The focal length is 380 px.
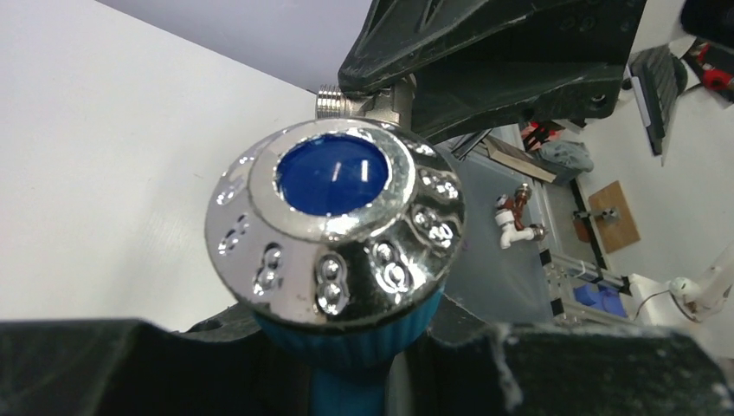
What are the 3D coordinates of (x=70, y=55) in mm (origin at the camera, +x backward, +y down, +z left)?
(-579, -243, 471)

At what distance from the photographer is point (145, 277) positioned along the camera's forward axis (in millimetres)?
465

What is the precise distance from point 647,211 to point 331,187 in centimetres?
269.5

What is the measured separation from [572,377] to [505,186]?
956 millimetres

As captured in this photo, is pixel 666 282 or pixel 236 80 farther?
pixel 666 282

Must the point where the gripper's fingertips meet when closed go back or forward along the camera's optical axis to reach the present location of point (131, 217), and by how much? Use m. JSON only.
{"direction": "forward", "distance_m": 0.347}

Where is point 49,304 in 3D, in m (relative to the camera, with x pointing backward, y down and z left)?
(-0.409, 0.102, 0.355)

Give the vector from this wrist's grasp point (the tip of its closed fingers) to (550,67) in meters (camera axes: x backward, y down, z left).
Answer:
(-0.018, -0.081, -0.085)

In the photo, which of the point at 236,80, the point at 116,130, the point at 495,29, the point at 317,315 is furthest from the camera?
the point at 236,80

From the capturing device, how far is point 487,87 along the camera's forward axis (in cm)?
16.4

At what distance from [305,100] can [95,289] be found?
19.72 inches

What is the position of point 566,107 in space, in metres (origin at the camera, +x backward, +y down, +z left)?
(-0.171, -0.048, -0.089)

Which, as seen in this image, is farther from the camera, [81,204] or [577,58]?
[81,204]

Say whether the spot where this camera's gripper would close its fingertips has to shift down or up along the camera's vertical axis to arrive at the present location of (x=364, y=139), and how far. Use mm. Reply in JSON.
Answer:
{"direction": "up", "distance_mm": 29}

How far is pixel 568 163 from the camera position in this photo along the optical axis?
8.325ft

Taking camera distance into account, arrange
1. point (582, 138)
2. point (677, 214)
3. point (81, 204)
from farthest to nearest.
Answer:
point (582, 138) > point (677, 214) > point (81, 204)

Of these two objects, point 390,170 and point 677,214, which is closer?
point 390,170

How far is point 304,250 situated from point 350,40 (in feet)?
2.58

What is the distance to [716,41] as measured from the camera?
15.4 centimetres

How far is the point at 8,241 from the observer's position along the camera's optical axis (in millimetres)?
422

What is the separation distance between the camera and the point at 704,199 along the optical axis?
195.1 centimetres

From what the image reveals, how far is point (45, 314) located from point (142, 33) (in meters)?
0.51

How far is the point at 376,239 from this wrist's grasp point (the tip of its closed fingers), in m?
0.10

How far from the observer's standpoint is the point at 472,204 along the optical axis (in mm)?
836

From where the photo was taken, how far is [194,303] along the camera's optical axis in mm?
476

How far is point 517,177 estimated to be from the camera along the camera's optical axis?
3.215 feet

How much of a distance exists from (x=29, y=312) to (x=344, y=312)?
510 mm
